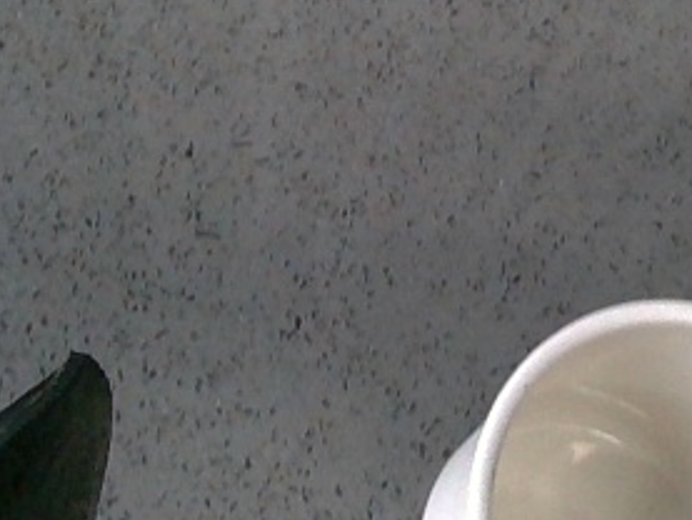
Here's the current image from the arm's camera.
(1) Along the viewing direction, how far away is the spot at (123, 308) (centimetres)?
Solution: The camera is 28.0 centimetres from the spot at (123, 308).
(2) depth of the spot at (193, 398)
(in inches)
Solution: Somewhere near 10.8 inches.
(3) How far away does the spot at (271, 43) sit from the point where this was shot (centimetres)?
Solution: That's 31.7 centimetres.
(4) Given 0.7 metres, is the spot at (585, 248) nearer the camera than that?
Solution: Yes
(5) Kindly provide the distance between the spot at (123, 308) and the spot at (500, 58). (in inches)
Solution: About 5.7 inches apart.
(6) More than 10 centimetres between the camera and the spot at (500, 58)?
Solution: Yes
